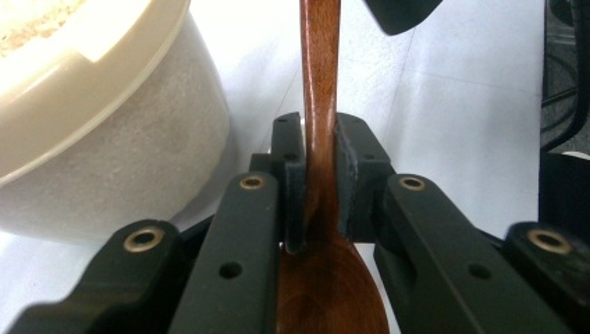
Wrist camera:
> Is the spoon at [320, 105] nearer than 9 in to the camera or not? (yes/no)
Yes
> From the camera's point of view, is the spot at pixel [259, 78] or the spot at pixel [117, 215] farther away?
spot at pixel [259, 78]
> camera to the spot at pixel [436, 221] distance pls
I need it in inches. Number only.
2.6
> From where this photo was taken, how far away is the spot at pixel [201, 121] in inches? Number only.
7.2
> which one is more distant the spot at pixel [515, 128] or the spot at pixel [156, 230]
spot at pixel [515, 128]
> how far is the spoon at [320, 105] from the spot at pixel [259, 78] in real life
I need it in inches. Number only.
7.9
